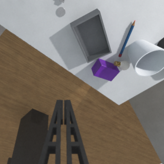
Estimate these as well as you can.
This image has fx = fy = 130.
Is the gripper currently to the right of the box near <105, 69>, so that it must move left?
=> no
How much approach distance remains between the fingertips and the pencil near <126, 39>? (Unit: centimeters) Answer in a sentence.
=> Ignoring sideways offset, the pencil near <126, 39> is ahead of the fingertips along the approach axis by 29.7 centimeters.
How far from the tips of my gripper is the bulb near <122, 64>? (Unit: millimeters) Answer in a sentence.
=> Right now, the bulb near <122, 64> is 377 millimeters from the gripper tips.
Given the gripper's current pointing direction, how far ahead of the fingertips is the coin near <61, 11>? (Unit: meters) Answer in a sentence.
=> The axial distance from the jaws to the coin near <61, 11> is 0.298 meters.
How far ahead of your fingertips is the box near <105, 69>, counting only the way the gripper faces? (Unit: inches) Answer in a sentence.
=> Counting only the direction the gripper points, the box near <105, 69> is ahead of the jaw tips by 10.1 inches.
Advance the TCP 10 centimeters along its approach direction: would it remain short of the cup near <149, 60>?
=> yes
